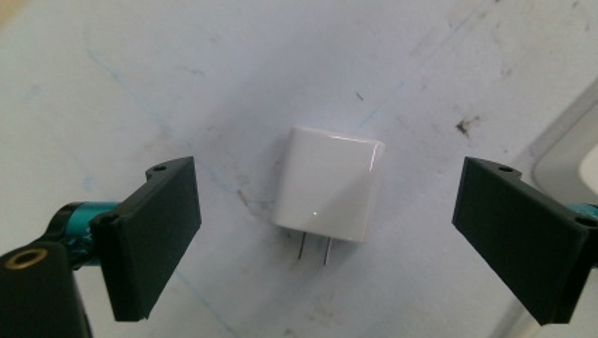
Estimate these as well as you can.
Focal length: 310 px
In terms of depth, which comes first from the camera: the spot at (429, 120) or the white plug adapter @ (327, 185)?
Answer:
The white plug adapter @ (327, 185)
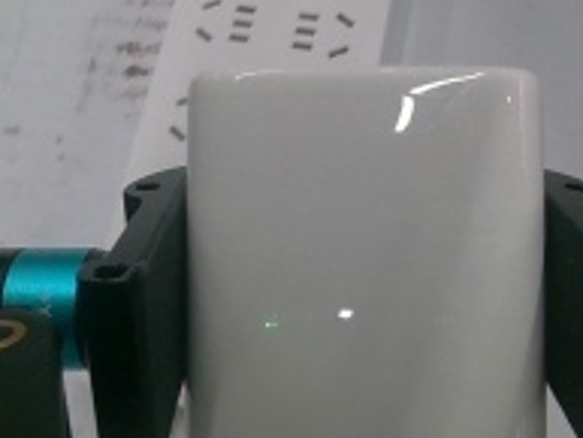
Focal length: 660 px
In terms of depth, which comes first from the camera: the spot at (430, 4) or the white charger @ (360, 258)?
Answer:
The white charger @ (360, 258)
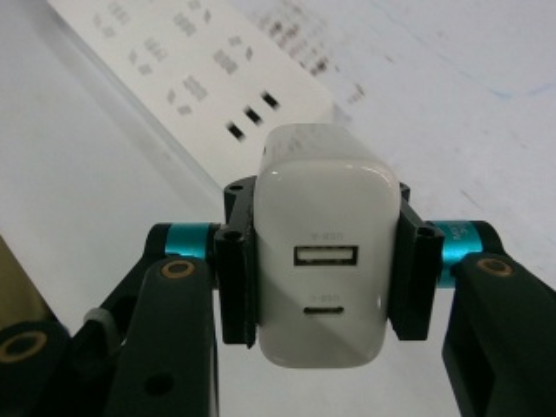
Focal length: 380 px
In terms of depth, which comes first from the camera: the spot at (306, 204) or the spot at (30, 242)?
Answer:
The spot at (306, 204)
